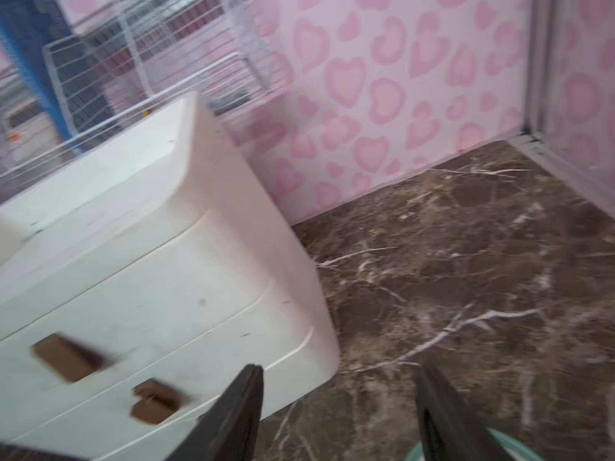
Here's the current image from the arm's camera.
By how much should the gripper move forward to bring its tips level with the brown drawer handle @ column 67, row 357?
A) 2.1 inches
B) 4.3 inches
A
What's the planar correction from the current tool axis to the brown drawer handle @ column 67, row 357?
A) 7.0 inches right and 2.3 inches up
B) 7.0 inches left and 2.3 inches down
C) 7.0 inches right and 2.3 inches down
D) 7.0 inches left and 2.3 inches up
B
